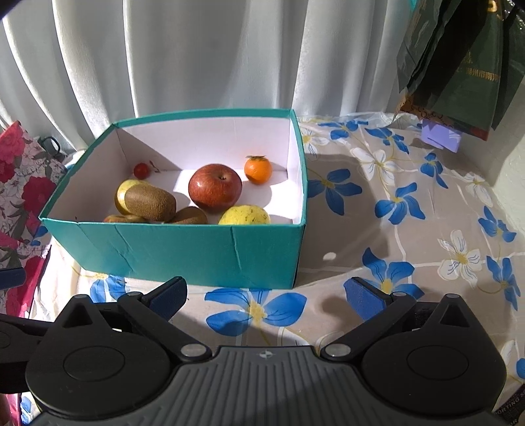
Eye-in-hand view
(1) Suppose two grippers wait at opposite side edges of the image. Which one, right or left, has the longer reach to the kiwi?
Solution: right
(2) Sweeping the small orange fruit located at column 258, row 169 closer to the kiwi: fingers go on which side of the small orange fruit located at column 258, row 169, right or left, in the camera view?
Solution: right
